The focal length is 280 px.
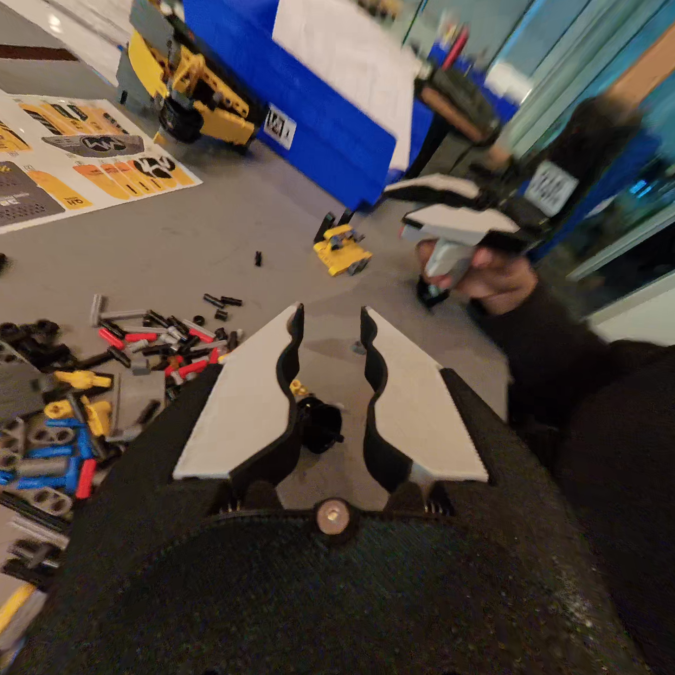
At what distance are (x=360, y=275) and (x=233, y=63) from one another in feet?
0.92

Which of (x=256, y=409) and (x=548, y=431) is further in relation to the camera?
(x=548, y=431)

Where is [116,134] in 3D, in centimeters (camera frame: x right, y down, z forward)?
(-20.5, -18.8, 26.3)

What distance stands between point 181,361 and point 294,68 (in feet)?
1.06

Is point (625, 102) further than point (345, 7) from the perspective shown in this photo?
No

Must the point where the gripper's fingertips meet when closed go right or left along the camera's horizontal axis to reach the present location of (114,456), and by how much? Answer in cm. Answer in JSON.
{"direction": "left", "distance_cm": 11.3}

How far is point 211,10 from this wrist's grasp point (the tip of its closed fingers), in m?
0.38

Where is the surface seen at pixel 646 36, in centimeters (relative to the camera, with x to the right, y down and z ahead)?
(380.7, -371.6, 349.1)

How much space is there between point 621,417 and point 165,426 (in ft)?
1.11

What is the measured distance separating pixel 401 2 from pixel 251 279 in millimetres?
7021

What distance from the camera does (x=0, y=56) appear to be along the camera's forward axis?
0.821 feet

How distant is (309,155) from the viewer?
35.6 cm

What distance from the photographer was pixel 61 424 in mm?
139

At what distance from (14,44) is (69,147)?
0.494ft

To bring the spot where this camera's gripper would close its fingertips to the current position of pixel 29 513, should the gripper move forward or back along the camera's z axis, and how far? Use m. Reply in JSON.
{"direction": "back", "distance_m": 0.032}

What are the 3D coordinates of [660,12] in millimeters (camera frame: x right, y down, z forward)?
(3835, -3856, 3360)

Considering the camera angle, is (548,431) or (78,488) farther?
(548,431)

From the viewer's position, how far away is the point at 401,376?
90 mm

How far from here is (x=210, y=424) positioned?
74 millimetres

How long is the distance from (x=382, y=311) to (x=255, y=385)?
23.1cm

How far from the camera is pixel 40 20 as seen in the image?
0.30 metres

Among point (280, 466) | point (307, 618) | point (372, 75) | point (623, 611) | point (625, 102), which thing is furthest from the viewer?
point (372, 75)

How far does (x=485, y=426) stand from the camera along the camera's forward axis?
0.243 ft

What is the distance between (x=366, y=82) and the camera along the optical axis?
1.392 ft

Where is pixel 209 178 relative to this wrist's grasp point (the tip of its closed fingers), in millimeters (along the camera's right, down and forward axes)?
(-132, -149, 138)

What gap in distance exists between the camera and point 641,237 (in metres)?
2.81

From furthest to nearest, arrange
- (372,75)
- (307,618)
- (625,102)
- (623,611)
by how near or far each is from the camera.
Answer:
(372,75) > (625,102) > (623,611) > (307,618)
